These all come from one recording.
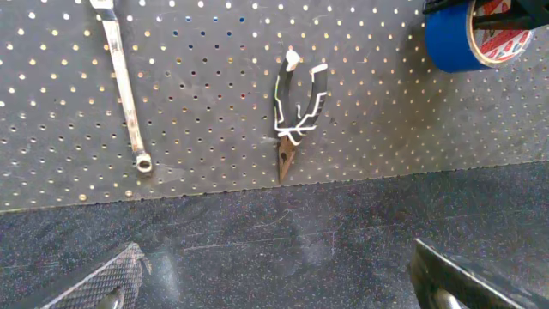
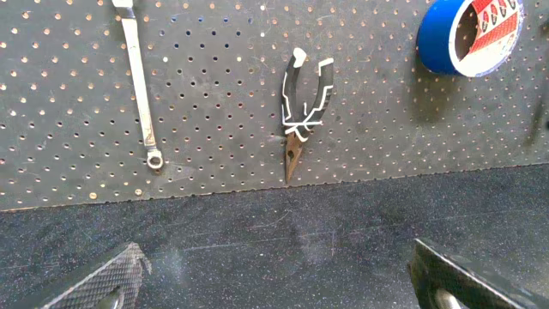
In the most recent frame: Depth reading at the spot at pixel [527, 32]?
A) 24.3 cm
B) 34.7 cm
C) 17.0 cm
B
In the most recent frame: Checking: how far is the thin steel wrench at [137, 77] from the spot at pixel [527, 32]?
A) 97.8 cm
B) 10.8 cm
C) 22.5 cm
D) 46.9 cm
D
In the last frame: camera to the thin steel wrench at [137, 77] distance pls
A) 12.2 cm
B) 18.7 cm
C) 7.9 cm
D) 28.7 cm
D
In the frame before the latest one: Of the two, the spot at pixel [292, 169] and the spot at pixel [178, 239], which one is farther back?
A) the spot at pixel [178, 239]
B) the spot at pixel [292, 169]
B
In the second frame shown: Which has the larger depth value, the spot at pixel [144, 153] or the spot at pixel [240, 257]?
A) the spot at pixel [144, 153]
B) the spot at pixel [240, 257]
A
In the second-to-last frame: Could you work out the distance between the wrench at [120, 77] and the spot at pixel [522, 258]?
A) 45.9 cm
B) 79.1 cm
A
